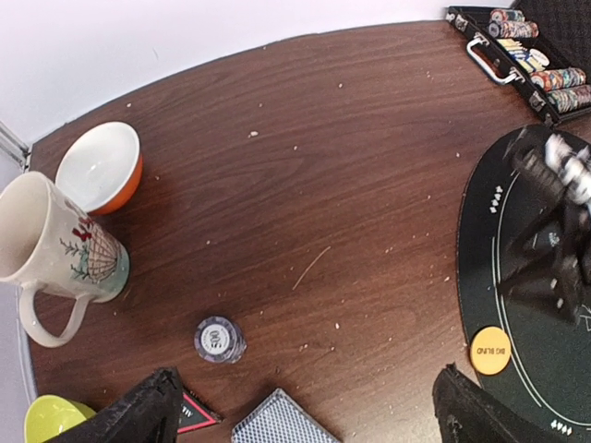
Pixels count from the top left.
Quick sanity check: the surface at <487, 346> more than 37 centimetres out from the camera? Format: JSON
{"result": false}
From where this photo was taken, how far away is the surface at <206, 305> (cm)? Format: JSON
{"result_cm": 28.5}
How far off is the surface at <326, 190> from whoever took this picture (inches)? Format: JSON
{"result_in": 12.9}
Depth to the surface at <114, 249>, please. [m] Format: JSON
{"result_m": 0.271}
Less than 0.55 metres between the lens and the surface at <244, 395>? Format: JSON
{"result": true}
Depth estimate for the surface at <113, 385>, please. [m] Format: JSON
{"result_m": 0.252}
